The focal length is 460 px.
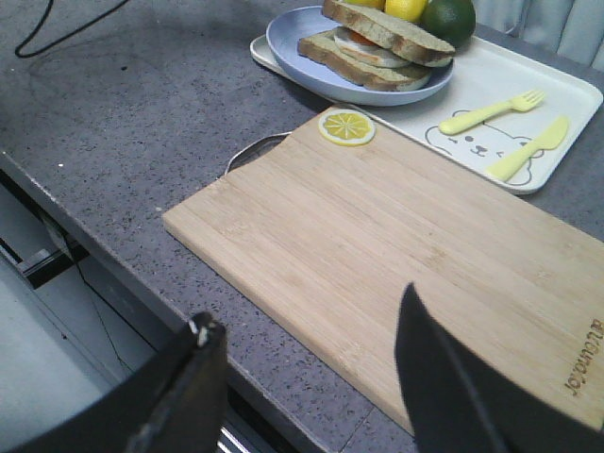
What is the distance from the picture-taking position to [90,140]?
1.488 feet

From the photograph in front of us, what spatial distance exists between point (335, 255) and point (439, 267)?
0.265 ft

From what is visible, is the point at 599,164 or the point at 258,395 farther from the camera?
the point at 599,164

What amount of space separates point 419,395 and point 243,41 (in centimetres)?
58.7

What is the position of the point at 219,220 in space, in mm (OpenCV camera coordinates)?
(-64, 4, 375)

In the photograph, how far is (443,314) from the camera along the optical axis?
1.088ft

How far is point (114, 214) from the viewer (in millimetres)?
392

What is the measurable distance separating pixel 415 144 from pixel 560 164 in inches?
6.28

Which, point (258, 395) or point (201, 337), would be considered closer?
point (201, 337)

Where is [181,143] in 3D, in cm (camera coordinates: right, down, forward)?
(-11.6, -7.1, 46.1)

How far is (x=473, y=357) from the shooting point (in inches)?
3.42

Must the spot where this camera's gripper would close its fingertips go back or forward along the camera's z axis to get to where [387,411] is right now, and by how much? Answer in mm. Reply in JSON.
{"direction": "forward", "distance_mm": 177}

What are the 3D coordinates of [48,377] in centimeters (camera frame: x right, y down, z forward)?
(-58.9, 38.2, 110.2)

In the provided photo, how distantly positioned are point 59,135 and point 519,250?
431 mm

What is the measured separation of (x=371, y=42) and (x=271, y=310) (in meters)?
0.351

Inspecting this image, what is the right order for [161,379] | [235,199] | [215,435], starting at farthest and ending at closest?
1. [235,199]
2. [215,435]
3. [161,379]

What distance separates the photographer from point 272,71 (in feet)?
1.863

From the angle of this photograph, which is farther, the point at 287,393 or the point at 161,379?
the point at 287,393

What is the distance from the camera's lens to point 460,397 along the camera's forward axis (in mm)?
75

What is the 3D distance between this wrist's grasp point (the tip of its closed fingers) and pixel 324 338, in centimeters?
20.3

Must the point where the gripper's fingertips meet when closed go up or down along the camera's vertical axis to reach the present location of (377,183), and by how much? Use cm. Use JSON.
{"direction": "up", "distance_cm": 6.1}

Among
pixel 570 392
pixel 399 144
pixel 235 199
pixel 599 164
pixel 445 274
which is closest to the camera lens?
pixel 570 392

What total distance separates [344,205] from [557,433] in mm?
337

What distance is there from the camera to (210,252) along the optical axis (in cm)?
35.4

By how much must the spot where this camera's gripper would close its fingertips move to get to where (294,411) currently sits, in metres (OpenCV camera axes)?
(-0.006, 0.092, 0.177)

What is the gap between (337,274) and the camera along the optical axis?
0.348 metres

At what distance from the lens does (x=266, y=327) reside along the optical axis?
1.090 ft
